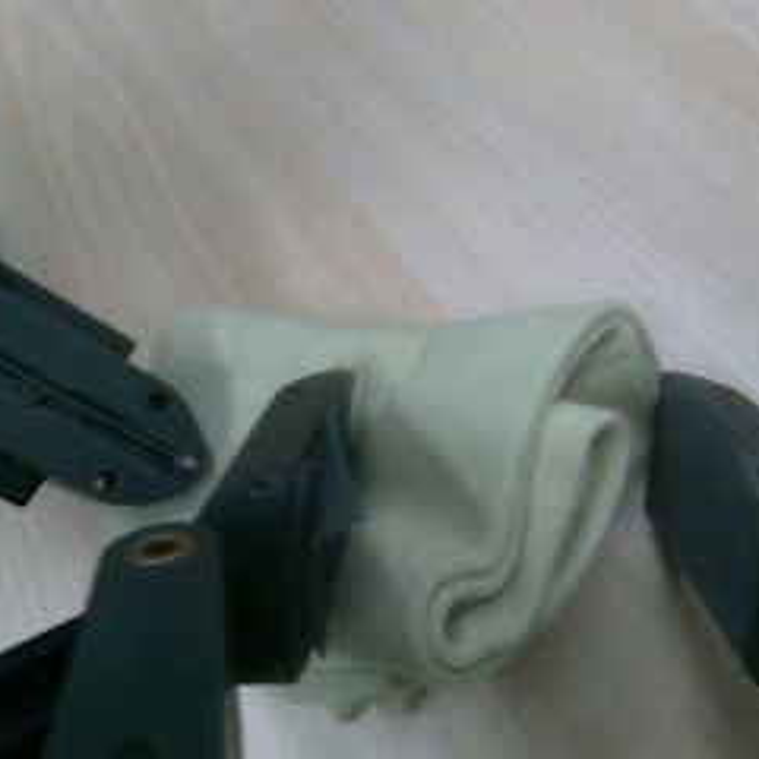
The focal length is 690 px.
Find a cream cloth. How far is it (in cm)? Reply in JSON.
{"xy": [469, 498], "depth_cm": 8.1}
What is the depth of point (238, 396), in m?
0.10
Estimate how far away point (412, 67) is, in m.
0.16
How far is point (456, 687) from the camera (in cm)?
10.6
